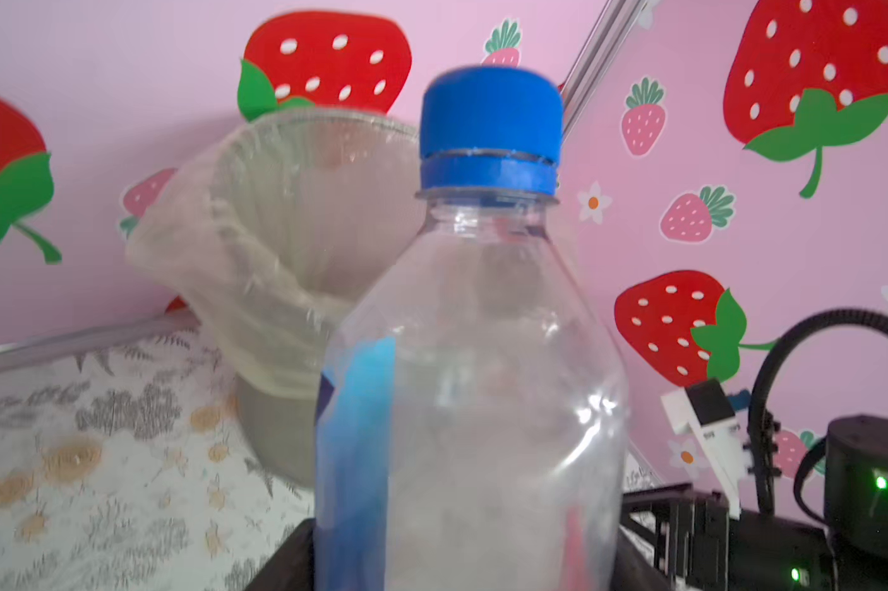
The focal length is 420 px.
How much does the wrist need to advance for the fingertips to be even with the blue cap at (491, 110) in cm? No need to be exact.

The forward offset of the blue cap at (491, 110) from the gripper's fingertips along the gripper's pointing direction is 2 cm.

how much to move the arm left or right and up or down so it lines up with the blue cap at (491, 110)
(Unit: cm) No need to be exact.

For the TCP to aim directly at the blue cap at (491, 110), the required in-plane correction is 1 cm to the right and 8 cm up.

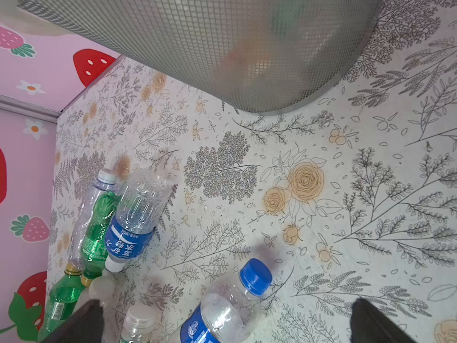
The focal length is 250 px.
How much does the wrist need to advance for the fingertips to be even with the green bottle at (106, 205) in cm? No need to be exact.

The forward offset of the green bottle at (106, 205) from the gripper's fingertips along the gripper's pointing direction is 30 cm.

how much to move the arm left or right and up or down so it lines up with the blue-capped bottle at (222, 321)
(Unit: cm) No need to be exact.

For the TCP to aim directly at the blue-capped bottle at (222, 321), the required in-plane correction is 0 cm to the left and 15 cm down.

